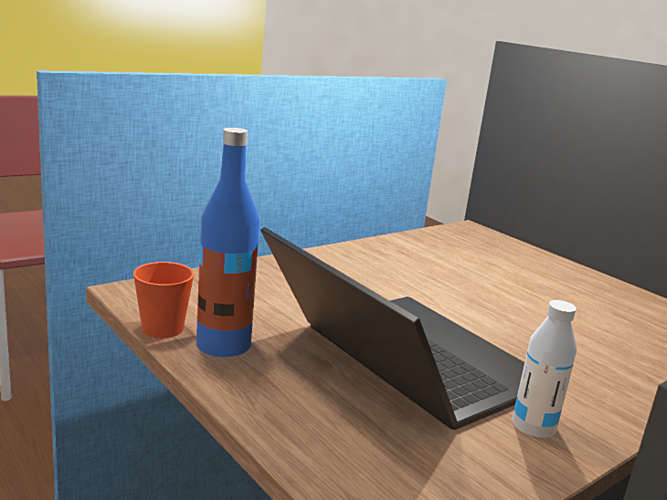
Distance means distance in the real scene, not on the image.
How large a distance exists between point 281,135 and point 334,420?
0.748 meters

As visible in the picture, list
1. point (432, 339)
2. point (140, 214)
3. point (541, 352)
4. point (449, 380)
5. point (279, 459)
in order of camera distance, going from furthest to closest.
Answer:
point (140, 214) > point (432, 339) > point (449, 380) > point (541, 352) > point (279, 459)

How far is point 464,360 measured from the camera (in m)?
0.959

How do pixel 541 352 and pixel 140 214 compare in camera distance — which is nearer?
pixel 541 352

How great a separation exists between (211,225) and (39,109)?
1.472 ft

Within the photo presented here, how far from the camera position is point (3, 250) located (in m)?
1.994

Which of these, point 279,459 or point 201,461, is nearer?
point 279,459

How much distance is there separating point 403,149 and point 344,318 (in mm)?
852

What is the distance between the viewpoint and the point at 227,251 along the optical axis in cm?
87.1

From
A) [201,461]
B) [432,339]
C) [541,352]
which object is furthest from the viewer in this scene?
[201,461]

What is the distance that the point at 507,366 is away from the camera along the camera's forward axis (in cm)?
95.6

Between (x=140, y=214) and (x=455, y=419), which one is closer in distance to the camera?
(x=455, y=419)

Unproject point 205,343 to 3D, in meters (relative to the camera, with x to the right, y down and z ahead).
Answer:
(-0.173, 0.126, 0.924)

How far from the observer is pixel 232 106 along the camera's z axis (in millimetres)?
1315

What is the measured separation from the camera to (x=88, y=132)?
1.159 metres

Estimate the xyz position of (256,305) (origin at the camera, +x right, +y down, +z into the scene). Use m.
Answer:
(-0.122, 0.087, 1.085)

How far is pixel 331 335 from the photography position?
97.6 centimetres

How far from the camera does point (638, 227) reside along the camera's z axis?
132.0cm

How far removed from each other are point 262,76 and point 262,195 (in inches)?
9.66

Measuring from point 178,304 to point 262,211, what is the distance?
0.532m

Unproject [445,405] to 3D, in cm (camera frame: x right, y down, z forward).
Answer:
(12.8, 17.9, 78.6)

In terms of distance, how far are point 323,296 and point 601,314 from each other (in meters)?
0.572

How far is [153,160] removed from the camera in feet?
4.104
